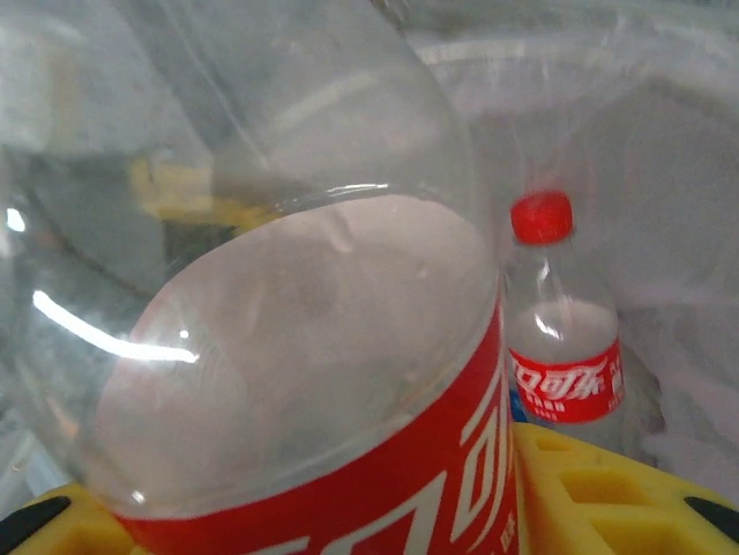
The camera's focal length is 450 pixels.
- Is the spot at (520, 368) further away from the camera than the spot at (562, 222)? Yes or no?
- yes
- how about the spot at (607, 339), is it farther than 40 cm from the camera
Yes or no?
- no
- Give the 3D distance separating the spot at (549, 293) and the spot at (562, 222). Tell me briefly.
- Roughly 4.5 cm in a straight line.
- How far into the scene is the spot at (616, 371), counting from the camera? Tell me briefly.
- Maybe 25.9 cm.
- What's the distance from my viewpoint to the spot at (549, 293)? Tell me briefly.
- Close to 25.4 cm.
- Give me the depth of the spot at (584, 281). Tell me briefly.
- Looks like 25.1 cm.
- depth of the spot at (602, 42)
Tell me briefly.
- 44.8 cm from the camera.
